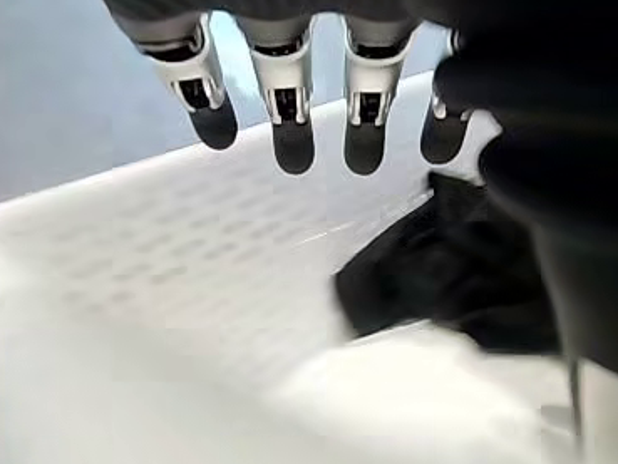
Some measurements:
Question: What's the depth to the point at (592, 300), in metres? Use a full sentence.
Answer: The z-distance from the camera to the point at (592, 300) is 0.062 metres.

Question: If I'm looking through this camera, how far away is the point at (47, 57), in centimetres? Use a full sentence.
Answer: In camera coordinates, the point at (47, 57) has a depth of 47.9 centimetres.

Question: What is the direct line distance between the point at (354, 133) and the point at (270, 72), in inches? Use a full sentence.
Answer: In the real scene, the point at (354, 133) and the point at (270, 72) are separated by 1.7 inches, point to point.

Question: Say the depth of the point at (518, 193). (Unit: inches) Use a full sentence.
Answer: The estimated depth of the point at (518, 193) from the camera is 2.6 inches.

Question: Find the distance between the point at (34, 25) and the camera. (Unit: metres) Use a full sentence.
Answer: Measured from the camera, the point at (34, 25) is 0.472 metres away.

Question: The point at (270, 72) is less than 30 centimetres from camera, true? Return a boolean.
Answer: true

